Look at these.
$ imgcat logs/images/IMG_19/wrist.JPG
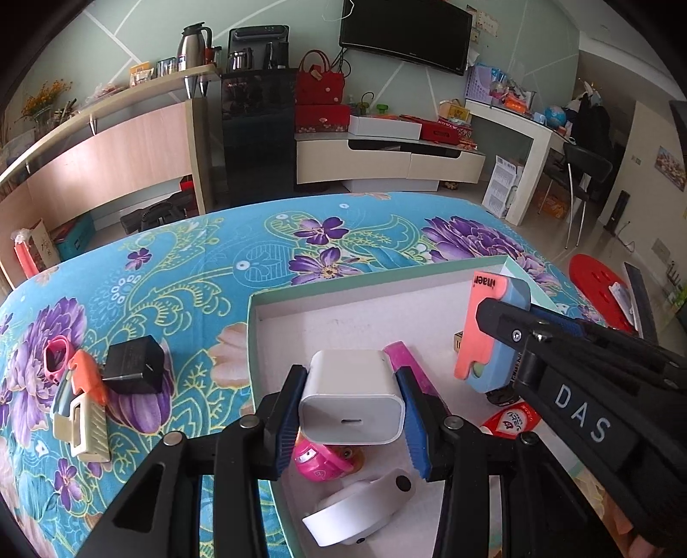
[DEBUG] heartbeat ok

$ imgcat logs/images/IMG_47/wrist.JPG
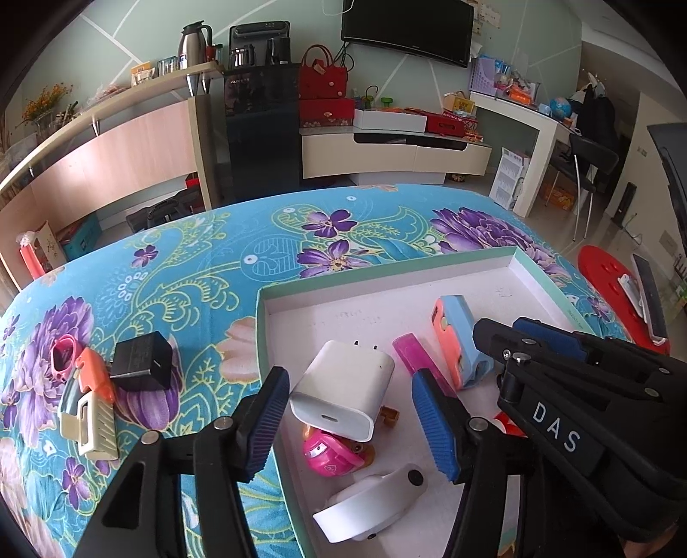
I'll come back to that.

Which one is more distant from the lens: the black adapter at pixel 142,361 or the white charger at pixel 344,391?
The black adapter
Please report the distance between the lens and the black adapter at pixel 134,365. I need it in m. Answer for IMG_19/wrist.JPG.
0.148 m
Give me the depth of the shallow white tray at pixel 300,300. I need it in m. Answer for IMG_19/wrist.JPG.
0.220 m
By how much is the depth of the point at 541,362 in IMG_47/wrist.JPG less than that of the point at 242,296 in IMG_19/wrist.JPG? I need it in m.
0.161 m
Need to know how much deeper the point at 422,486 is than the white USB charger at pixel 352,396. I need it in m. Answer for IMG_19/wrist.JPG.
0.040 m
